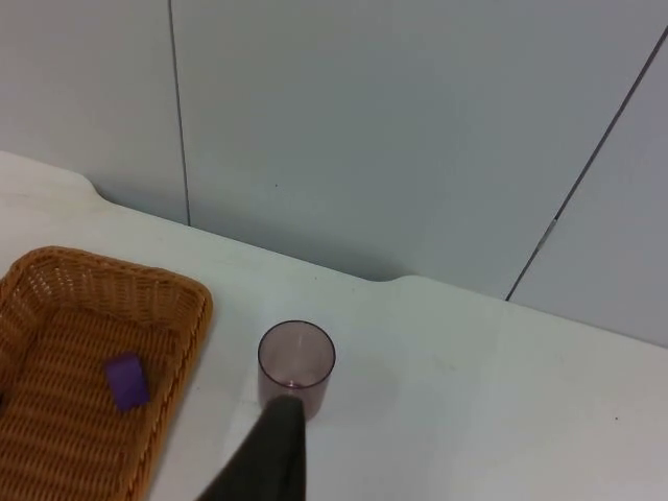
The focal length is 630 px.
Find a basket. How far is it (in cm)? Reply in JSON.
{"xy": [77, 308], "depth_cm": 67.3}
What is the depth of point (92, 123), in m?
0.725
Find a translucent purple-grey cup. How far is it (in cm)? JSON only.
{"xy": [295, 350], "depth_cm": 61.4}
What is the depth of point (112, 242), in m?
0.744
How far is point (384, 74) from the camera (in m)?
0.569
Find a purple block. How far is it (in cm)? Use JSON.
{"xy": [123, 371], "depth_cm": 59.9}
